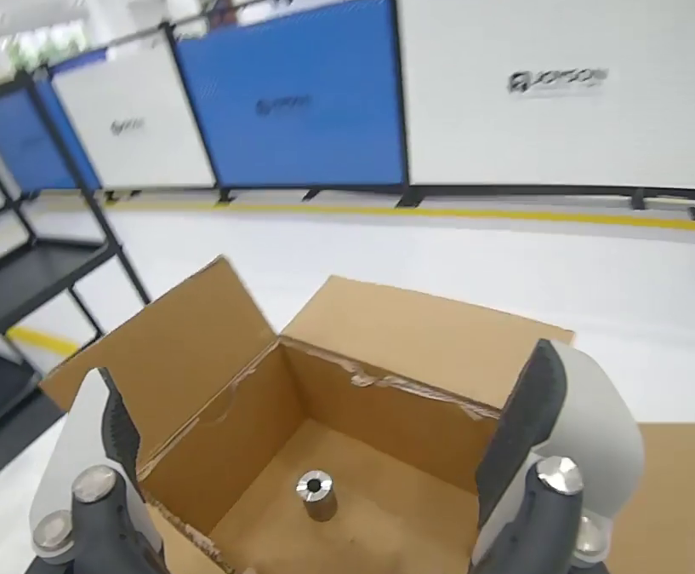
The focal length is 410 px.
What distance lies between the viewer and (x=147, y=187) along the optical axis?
330.4 centimetres

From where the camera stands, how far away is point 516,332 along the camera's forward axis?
424 mm

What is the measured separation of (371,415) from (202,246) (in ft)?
7.296

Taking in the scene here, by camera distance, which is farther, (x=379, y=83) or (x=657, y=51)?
(x=379, y=83)

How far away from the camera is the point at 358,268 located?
2.018 metres

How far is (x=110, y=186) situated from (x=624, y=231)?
3641 millimetres

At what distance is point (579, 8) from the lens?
180.5 cm

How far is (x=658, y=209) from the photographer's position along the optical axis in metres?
2.069

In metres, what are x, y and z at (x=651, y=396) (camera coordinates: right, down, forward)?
(0.915, 0.333, 1.218)

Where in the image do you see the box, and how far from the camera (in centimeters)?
(390, 405), 44.4 centimeters

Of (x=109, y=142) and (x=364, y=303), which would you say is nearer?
(x=364, y=303)

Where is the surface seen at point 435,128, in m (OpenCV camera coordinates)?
(0.466, -0.841, 2.310)

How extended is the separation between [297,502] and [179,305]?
274mm

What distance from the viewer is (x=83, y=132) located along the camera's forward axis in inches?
125.36

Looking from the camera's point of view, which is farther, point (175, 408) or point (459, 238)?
point (459, 238)

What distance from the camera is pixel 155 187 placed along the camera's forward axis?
3280 millimetres

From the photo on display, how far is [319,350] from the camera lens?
47.1 centimetres

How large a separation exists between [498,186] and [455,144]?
337 millimetres
